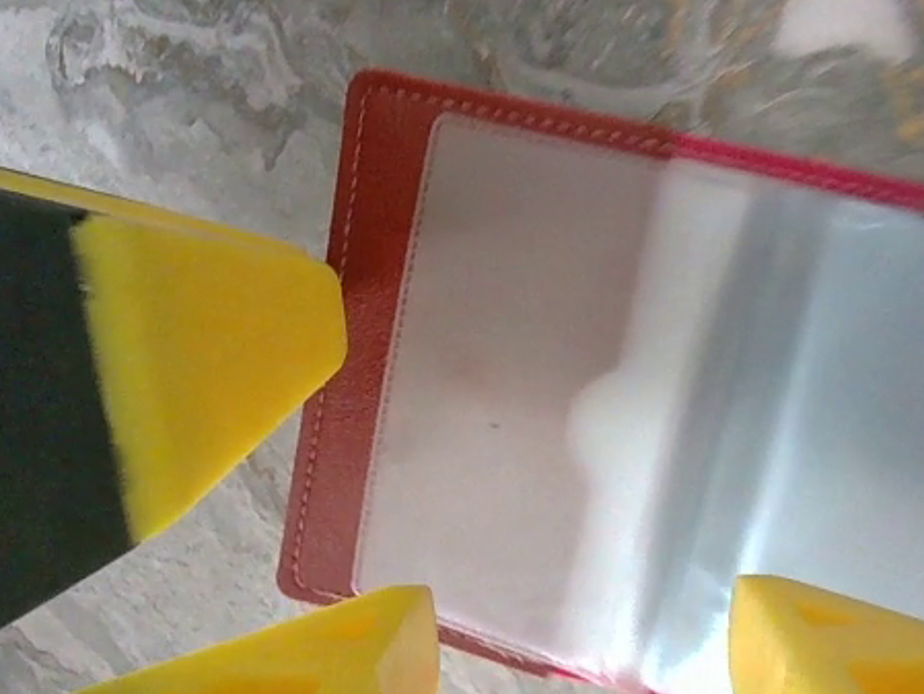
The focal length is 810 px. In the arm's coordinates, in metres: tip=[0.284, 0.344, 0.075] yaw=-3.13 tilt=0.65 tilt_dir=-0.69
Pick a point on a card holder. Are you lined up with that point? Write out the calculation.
Card holder: at (661, 365)
Going straight down, the gripper lands at: (727, 513)
Gap right in the image ≈ -0.011 m
Gap up in the image ≈ 0.025 m
Image right, in the arm's axes = (cos(yaw), sin(yaw)) = (cos(-3.13), sin(-3.13)) = (-1.000, -0.012)
Image up, in the arm's axes = (-sin(yaw), cos(yaw)) = (0.012, -1.000)
Move = gap right × image right + gap up × image up = -0.011 × (-1.000, -0.012) + 0.025 × (0.012, -1.000) = (0.011, -0.025) m
Goal = tip + move = (0.284, 0.344) + (0.011, -0.025) = (0.295, 0.319) m
Length of the move = √(0.011² + (-0.025)²) = 0.027 m
Lined up (within 0.02 m)? 0.027 ≥ 0.02, so no
